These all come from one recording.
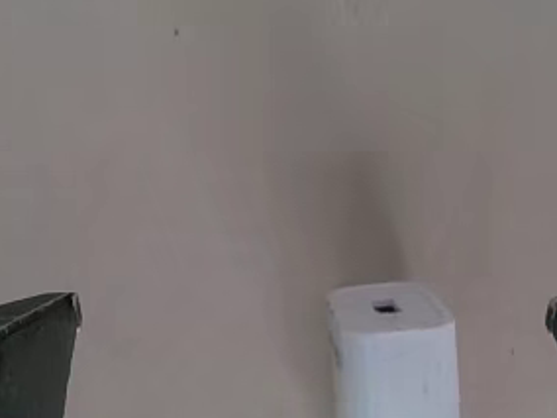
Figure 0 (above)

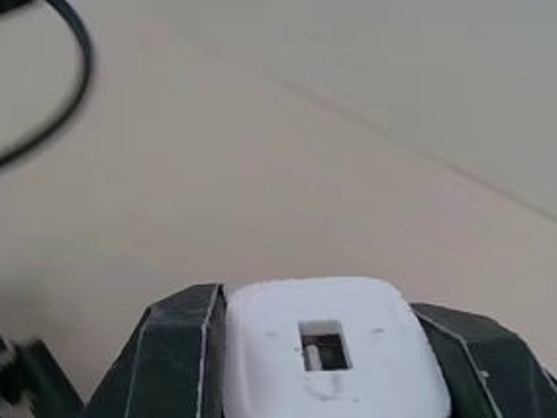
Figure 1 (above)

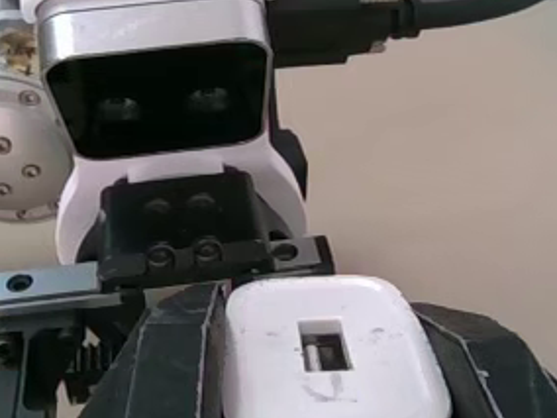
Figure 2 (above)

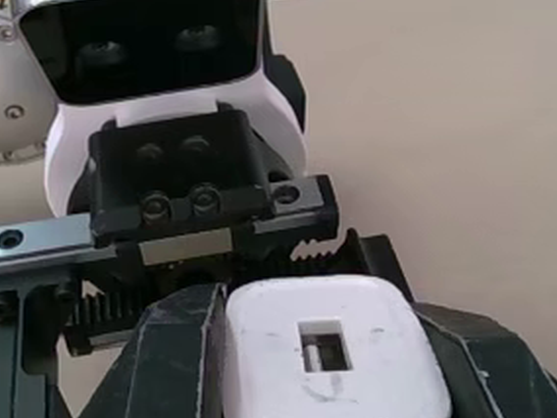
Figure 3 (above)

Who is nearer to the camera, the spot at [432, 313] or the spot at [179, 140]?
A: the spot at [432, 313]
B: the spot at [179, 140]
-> A
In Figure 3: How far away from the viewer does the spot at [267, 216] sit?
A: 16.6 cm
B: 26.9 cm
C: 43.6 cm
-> A
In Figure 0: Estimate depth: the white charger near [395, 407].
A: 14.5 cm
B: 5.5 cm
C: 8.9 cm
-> A
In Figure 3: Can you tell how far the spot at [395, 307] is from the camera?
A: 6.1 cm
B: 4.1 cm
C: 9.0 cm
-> C
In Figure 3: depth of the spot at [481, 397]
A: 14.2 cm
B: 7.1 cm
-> B
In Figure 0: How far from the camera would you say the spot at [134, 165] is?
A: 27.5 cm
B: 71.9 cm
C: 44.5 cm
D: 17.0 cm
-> D
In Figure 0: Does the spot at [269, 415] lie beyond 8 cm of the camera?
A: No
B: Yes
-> B
